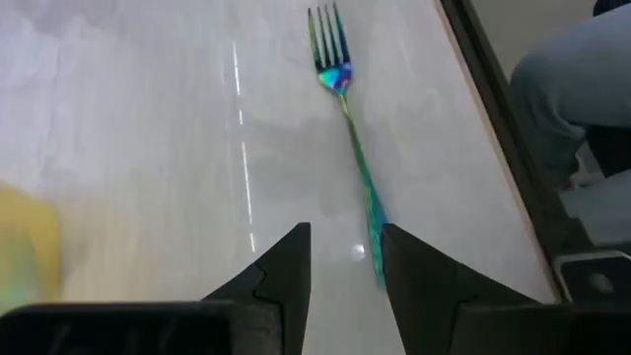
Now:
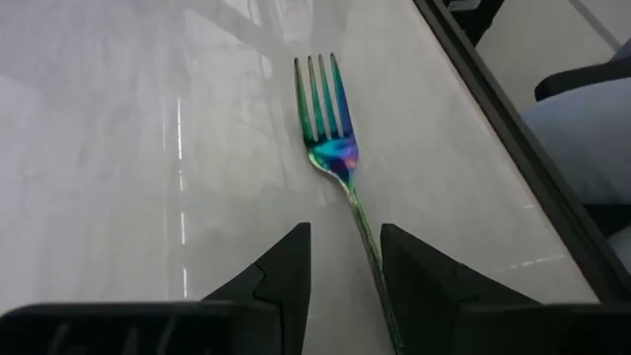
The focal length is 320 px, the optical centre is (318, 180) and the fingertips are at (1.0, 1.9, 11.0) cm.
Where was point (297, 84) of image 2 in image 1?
[310, 27]
